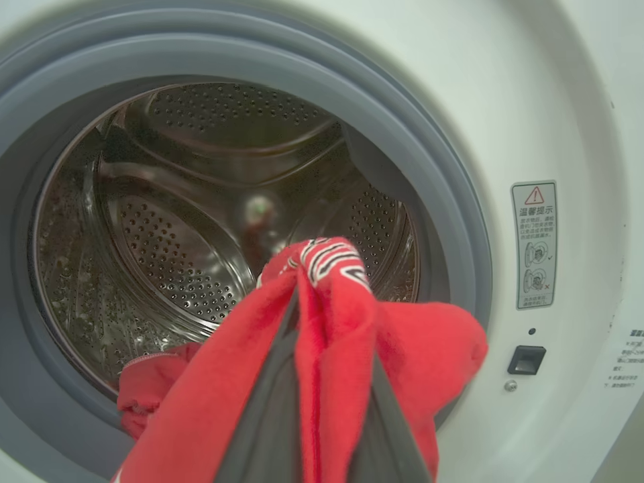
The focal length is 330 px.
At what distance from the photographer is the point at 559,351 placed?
0.634 feet

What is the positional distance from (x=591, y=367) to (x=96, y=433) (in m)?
0.360

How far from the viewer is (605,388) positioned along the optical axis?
7.72 inches

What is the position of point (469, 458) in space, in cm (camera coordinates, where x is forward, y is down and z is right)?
(22.5, 15.8, 10.7)

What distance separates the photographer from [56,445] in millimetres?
228

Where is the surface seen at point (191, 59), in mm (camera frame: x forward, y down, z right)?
(153, -85, -60)

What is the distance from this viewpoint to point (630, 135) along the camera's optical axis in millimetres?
150

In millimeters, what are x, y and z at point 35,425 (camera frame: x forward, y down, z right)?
(223, 136, -211)

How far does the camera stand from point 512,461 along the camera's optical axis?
0.721 feet

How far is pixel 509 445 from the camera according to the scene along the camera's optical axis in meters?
0.215

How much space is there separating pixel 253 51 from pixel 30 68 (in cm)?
10.9

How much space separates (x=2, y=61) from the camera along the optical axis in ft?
0.484

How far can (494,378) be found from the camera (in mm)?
208

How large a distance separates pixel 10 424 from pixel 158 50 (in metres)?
0.273

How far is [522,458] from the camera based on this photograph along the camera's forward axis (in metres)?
0.218
